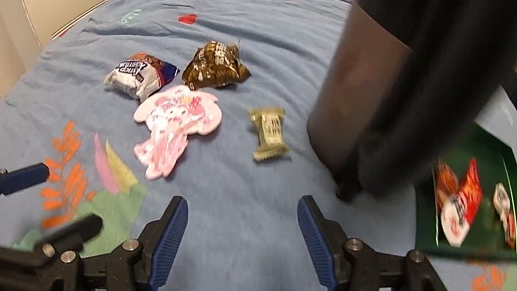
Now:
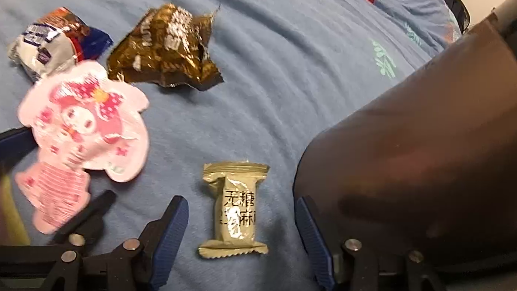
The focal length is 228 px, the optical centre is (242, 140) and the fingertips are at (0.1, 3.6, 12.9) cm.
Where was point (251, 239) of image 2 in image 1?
[280, 141]
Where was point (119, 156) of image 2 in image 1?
[205, 123]
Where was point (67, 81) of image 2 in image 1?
[165, 95]
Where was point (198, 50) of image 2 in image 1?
[234, 62]
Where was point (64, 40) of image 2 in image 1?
[150, 68]
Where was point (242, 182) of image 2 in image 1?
[271, 116]
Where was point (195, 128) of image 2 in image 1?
[241, 102]
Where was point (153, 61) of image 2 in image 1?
[209, 74]
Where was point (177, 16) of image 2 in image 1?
[218, 46]
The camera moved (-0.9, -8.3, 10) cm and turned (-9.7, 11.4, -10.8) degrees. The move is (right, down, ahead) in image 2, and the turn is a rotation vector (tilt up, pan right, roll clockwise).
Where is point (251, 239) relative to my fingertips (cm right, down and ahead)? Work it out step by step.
In image 1: (280, 141)
Lens distortion: small
With the camera's turn undone = (280, 141) rotated by (9.7, -11.4, 10.8) degrees = (237, 105)
Shift in y = 105 − 239 = -134 px
Pixels from centre = 105 − 140 = -35 px
Depth = (focal length × move down − pixels from centre × move ahead) ÷ shift = (228 × (-8.3) − (-35) × 10) ÷ (-134) = (-1892.4 − (-350)) ÷ (-134) = -1542.4 ÷ (-134) = 11.5 cm
Right of the camera ≈ 0.5 cm
Down from the camera ≈ 5.3 cm
From the fingertips = (right, down, depth) − fingertips = (0.5, 5.3, 11.5) − (0.1, 3.6, 12.9) = (0.4, 1.7, -1.4) cm
Between the fingers? maybe
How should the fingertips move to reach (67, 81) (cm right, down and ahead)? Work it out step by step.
In image 1: (165, 95)
Lens distortion: too large to triangulate
Estimated depth ≈ 12.3 cm
Right of the camera ≈ -12.4 cm
Down from the camera ≈ -4.2 cm
From the fingertips = (right, down, depth) − fingertips = (-12.4, -4.2, 12.3) − (0.1, 3.6, 12.9) = (-12.5, -7.8, -0.6) cm
Between the fingers? no
